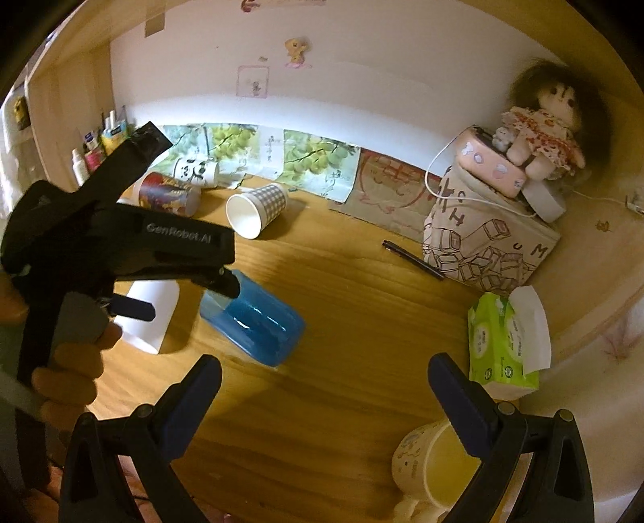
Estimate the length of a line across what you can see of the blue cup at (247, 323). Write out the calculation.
True size ≈ 6.3 cm
Endpoints: (233, 343), (270, 292)
Apparent size = √((270 - 233)² + (343 - 292)²) = 63 px
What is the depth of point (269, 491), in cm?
17.3
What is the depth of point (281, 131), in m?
0.406
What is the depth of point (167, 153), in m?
0.503
